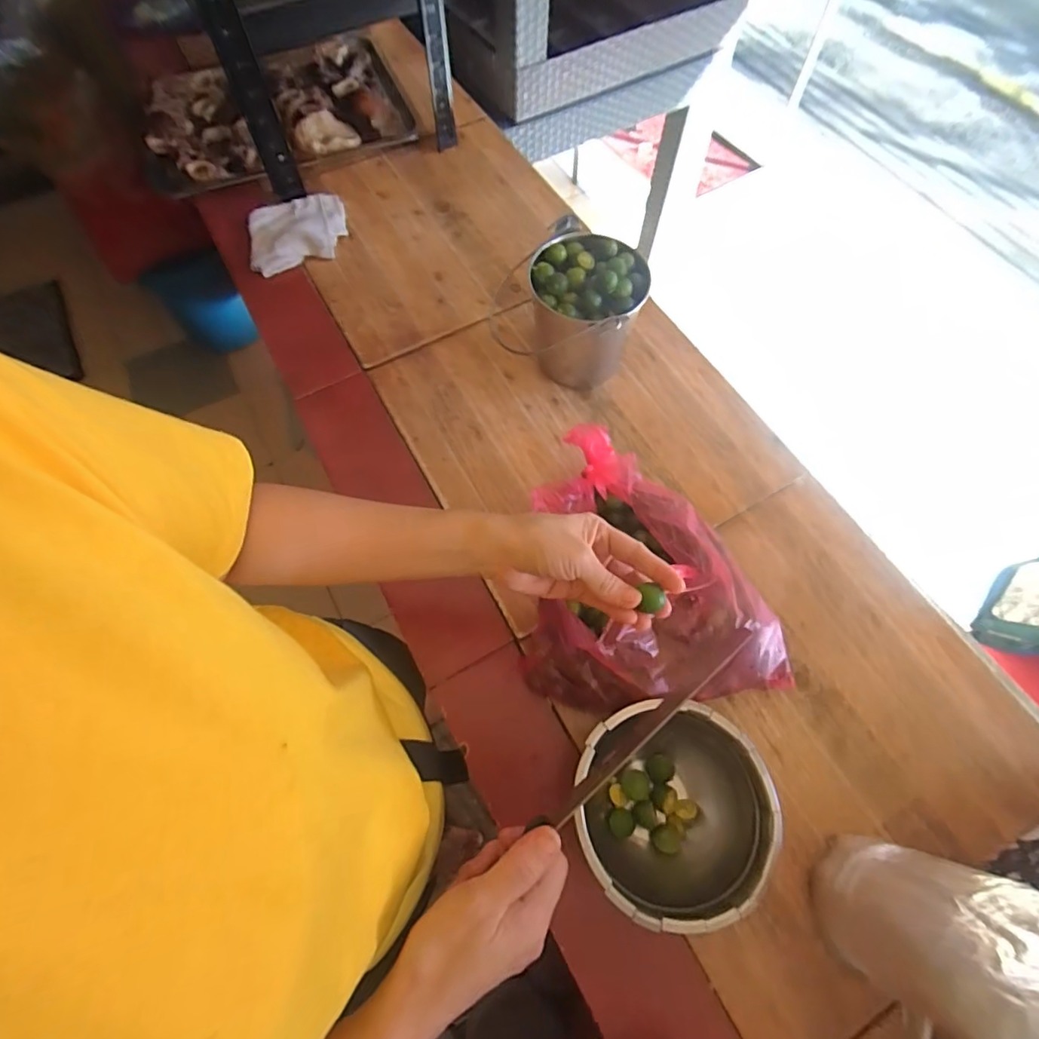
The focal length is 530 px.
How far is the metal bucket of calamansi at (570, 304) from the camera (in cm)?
64.1
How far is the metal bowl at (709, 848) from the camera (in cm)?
45.0
